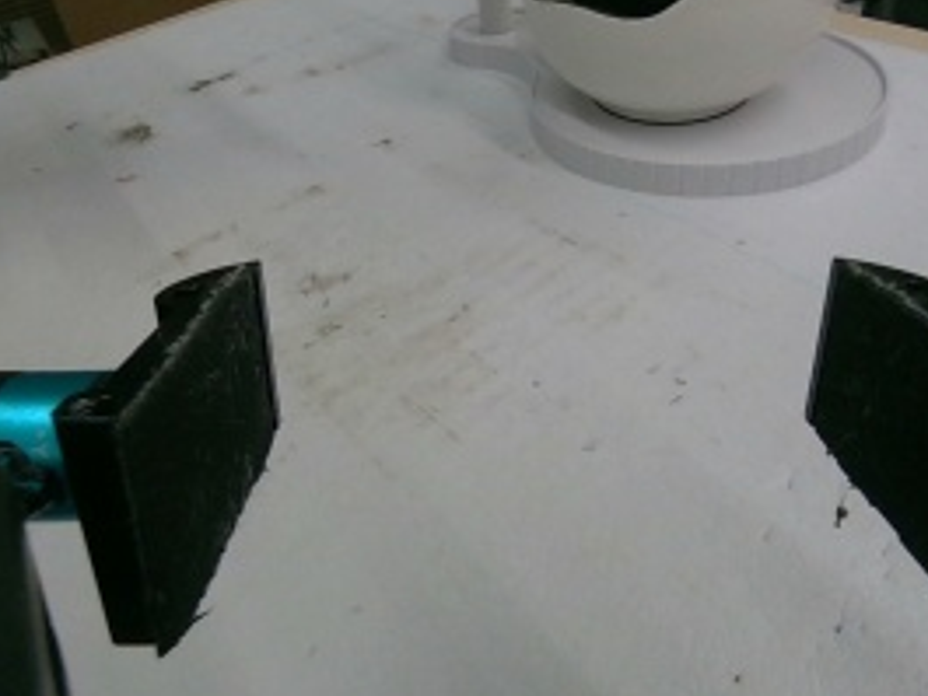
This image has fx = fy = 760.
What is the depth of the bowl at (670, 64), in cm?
30.9
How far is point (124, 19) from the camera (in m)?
1.645
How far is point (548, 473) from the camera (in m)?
0.218
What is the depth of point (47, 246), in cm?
35.1
